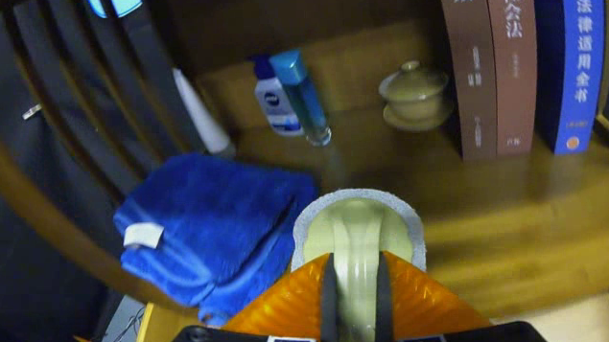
Q1. closer one? point column 316, row 68 / point column 394, row 91
A1. point column 394, row 91

Q2. closer one? point column 120, row 167 / point column 285, row 143
A2. point column 120, row 167

Q3. closer one? point column 432, row 80 / point column 457, row 193
A3. point column 457, row 193

Q4. Please report the distance between the lens and point column 179, row 165.
A4. approximately 13.2 inches

Q5. Straight-line distance, point column 457, row 193 to point column 285, row 143?
A5. approximately 10.2 inches

